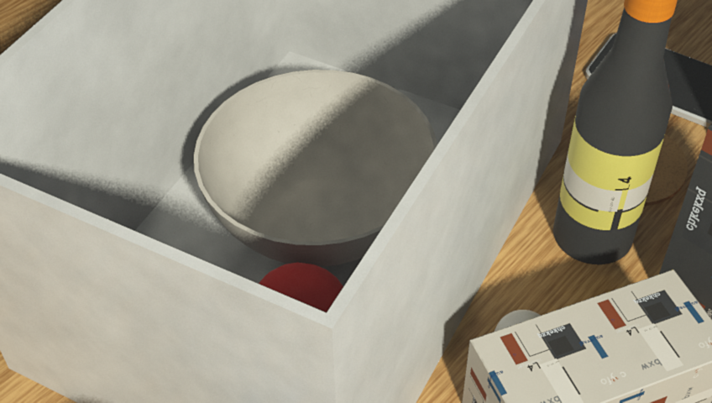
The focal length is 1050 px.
est. distance the bowl at x=311, y=163 to the bottle at x=616, y=138: 0.255 m
extra camera distance the bowl at x=311, y=163 compared to the bottle at x=616, y=138: 0.153 m
the spot at pixel x=90, y=270 camera range: 0.551 m
3D distance between the spot at pixel x=552, y=4 and the spot at pixel x=395, y=56: 0.239 m
the spot at pixel x=710, y=165 distance from viewpoint: 0.650 m
the spot at pixel x=395, y=56 depth value: 0.873 m
